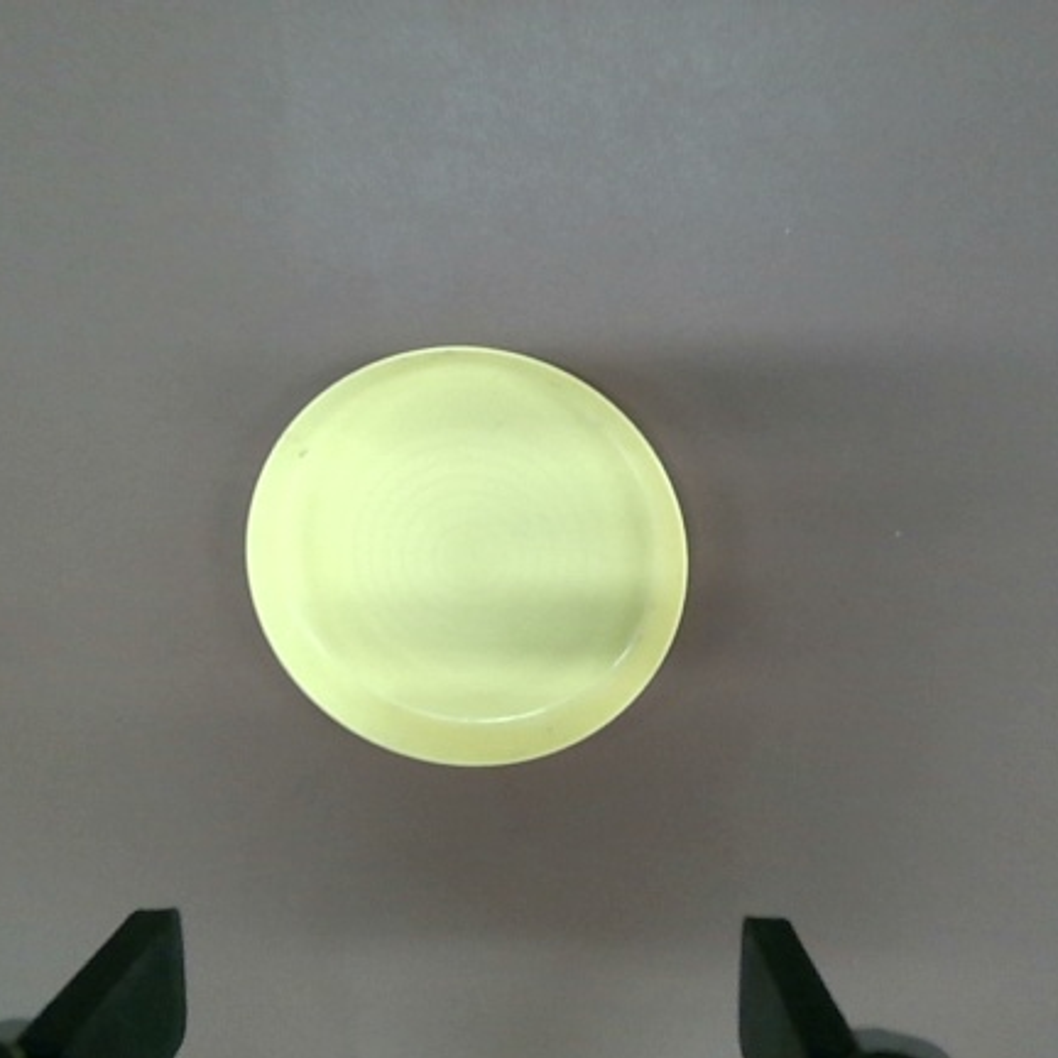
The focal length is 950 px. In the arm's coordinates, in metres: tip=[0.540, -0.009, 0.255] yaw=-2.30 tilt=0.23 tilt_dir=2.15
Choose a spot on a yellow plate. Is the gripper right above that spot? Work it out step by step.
Yellow plate: pixel (468, 525)
Where the gripper would land: (535, 536)
Error right in the image: about -0.028 m
Error up in the image: about 0.004 m
Image right, in the arm's axes = (cos(yaw), sin(yaw)) = (cos(-2.30), sin(-2.30)) = (-0.666, -0.746)
Image up, in the arm's axes = (-sin(yaw), cos(yaw)) = (0.746, -0.666)
Move = error right * image right + error up * image up = -0.028 * (-0.666, -0.746) + 0.004 * (0.746, -0.666) = (0.022, 0.018) m
Target = tip + move = (0.540, -0.009) + (0.022, 0.018) = (0.562, 0.009) m
Distance to move = sqrt(0.022^2 + 0.018^2) = 0.028 m
Lined up (within 0.02 m)? 0.028 >= 0.02, so no
